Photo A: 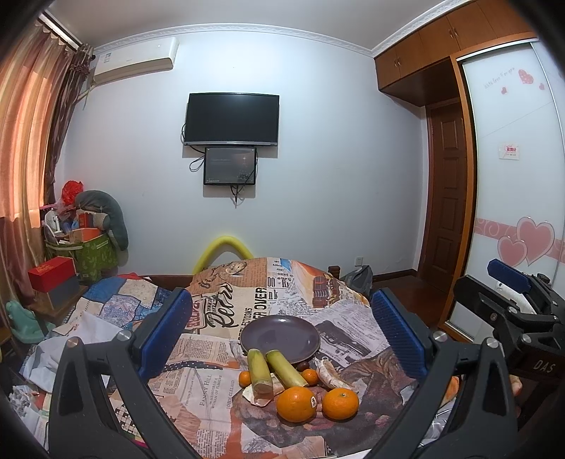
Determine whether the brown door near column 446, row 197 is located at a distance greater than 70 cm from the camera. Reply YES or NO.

YES

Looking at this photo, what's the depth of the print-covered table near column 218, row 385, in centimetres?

32 cm

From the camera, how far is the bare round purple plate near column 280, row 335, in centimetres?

51 cm

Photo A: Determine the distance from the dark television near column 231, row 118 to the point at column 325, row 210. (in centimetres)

108 cm

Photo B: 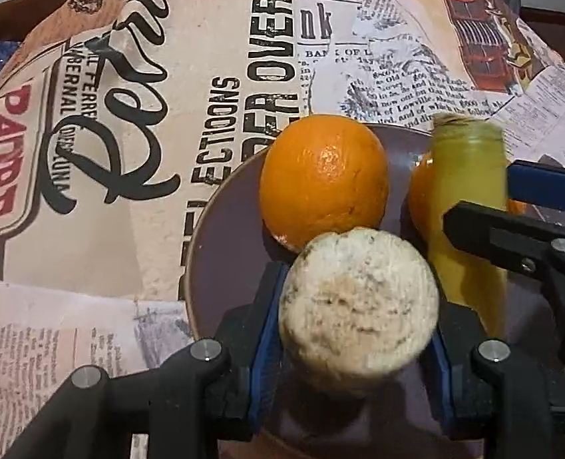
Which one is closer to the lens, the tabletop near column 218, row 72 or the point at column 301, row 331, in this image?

The point at column 301, row 331

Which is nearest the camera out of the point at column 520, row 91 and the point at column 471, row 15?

The point at column 520, row 91

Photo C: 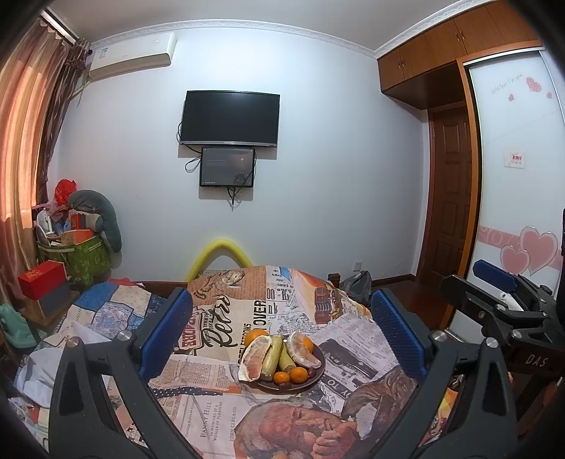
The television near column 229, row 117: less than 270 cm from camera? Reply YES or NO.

YES

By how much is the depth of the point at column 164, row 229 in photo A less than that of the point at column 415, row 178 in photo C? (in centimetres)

46 cm

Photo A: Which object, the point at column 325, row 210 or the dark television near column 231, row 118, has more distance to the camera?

The point at column 325, row 210

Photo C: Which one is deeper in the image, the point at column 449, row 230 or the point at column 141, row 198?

The point at column 449, row 230

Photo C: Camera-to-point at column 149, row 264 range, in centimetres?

151 cm

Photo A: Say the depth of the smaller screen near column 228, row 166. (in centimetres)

153 cm

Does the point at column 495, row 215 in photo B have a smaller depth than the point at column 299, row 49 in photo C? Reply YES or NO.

YES

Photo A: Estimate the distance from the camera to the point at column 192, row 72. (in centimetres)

137 cm

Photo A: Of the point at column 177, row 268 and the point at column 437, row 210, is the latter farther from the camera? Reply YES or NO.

YES

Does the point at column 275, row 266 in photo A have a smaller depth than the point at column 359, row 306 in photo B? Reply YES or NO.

NO

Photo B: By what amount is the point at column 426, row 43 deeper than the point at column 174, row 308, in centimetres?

16 cm

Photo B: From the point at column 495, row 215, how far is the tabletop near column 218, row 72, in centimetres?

27 cm

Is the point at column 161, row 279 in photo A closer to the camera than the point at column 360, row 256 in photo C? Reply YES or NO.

YES

